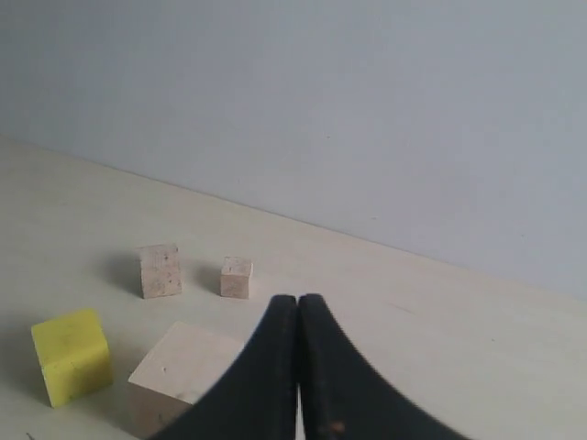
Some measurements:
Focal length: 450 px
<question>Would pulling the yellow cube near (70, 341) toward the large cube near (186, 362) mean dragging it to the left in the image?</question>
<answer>no</answer>
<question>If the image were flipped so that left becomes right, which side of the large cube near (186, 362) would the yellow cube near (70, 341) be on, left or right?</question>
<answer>right</answer>
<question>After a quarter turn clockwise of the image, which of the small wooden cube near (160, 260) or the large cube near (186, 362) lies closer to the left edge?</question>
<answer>the large cube</answer>
